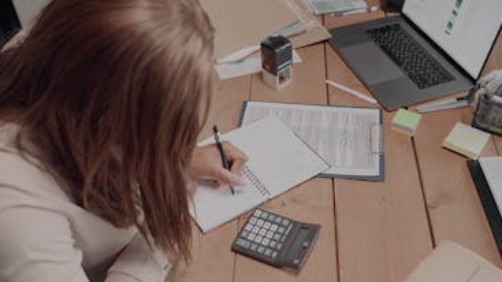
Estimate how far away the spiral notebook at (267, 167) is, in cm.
107.5
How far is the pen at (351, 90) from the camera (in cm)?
126.9
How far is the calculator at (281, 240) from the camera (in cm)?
94.4
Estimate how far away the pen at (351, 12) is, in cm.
151.8
